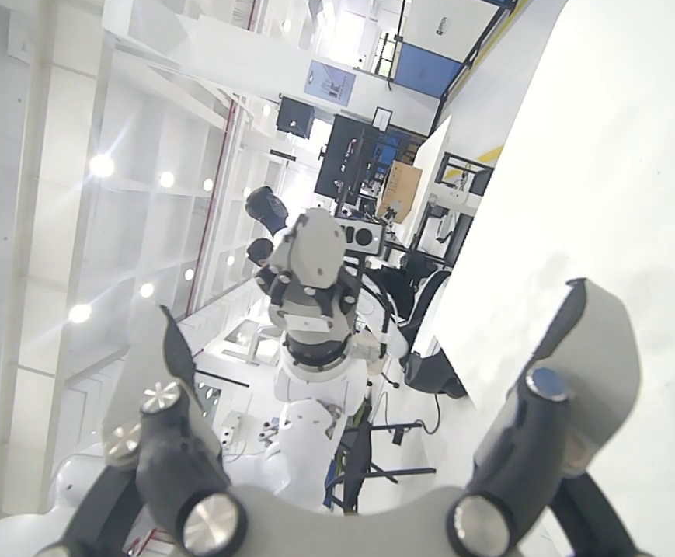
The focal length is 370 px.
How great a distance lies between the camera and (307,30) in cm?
556.2

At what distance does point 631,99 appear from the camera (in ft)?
1.006

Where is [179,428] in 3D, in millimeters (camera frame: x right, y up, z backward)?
(-34, -33, -78)

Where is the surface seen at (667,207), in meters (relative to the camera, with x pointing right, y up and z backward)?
(0.237, 0.051, -0.235)

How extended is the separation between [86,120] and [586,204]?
13.222ft

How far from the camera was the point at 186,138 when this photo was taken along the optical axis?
5.036m

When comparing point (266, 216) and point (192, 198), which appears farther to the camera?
point (192, 198)

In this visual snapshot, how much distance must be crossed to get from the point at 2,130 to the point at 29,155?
0.246 m

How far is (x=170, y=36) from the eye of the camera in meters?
3.657

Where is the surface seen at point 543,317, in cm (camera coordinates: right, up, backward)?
(21.1, -3.9, -34.0)

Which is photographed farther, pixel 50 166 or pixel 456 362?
pixel 50 166

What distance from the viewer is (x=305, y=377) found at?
35.5 centimetres

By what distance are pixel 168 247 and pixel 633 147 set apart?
5569 millimetres

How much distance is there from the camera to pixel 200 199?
5.645 metres

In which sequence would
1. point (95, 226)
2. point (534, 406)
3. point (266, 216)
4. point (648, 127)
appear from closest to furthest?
point (534, 406)
point (648, 127)
point (266, 216)
point (95, 226)

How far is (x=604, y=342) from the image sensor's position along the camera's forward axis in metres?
0.079

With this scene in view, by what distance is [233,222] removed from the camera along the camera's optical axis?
19.602ft

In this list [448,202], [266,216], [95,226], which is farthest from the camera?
[95,226]

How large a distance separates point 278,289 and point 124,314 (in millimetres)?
5176

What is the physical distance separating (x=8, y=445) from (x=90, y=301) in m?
1.579

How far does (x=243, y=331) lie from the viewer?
19.360ft

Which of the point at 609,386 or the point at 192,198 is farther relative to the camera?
the point at 192,198

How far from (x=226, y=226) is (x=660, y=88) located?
238.14 inches
